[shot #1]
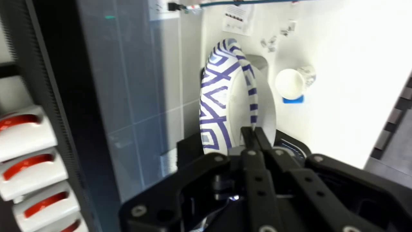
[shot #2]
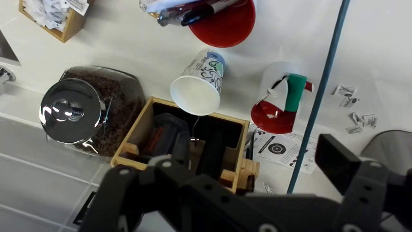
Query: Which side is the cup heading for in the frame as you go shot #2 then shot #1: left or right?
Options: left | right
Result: right
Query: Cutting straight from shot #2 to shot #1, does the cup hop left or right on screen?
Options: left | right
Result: right
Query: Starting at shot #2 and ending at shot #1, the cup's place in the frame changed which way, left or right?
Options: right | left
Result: right
